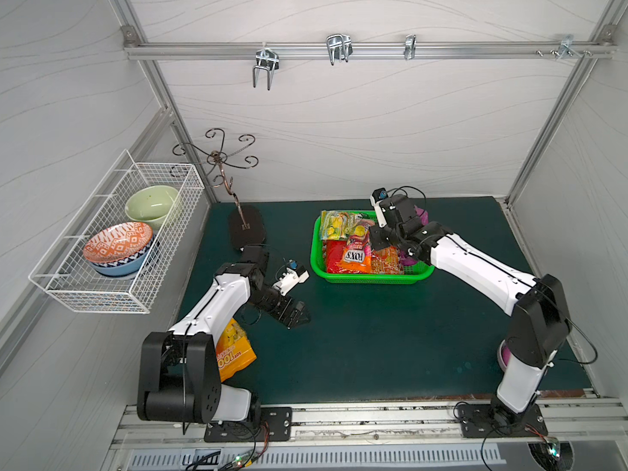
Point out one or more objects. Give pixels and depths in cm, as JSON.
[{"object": "orange patterned bowl", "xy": [115, 242], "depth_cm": 64.8}, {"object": "copper wire stand", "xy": [215, 158], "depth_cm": 90.4}, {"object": "blue bowl", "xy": [130, 264], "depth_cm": 58.2}]
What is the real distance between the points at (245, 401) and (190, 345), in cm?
27.9
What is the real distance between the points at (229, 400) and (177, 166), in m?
0.628
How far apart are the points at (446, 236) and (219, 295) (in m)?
0.439
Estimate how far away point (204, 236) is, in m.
1.125
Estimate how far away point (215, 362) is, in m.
0.458
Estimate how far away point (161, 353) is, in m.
0.432
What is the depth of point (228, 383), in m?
0.775
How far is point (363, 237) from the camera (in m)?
0.878
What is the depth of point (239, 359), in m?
0.796
